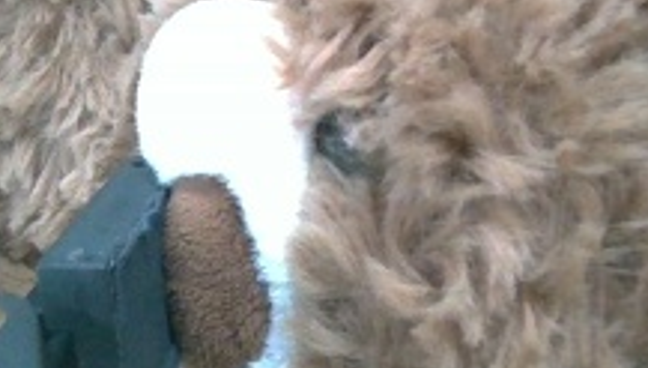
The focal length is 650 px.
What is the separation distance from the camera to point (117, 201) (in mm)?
84

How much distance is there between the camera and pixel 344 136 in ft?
0.257

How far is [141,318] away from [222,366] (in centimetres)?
1.3

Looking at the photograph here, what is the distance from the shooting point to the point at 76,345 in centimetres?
7.4

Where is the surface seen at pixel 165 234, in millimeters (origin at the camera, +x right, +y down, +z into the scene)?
(-20, 6, 85)

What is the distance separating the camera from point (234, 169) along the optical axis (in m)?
0.083

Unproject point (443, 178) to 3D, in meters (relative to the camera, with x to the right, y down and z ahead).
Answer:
(0.014, -0.001, 0.073)

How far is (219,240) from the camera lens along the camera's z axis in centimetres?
8.3

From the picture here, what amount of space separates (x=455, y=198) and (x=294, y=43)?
2.8 centimetres

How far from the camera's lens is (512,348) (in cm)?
6.9

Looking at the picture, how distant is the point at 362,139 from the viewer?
7.7 centimetres

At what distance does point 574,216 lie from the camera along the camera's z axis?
0.227 ft

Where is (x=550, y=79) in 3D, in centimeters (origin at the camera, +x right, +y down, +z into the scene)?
(2.5, -1.2, 7.1)

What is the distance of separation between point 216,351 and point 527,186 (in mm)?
44

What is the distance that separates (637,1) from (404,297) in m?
0.042

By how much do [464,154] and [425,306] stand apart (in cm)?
1.8

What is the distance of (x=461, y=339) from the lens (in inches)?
2.78
